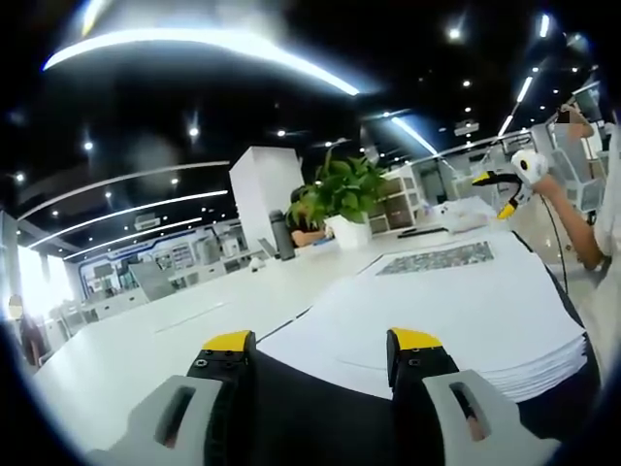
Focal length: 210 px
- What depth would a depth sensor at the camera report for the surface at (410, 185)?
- 77.9 centimeters
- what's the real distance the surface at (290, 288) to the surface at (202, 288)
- 53.0 centimeters
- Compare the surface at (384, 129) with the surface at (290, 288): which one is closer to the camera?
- The surface at (290, 288)
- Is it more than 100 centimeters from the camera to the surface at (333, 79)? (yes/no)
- Yes
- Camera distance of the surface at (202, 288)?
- 73.9 centimeters
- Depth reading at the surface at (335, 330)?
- 20.7 centimeters
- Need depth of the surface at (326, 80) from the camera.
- 191.9 centimeters
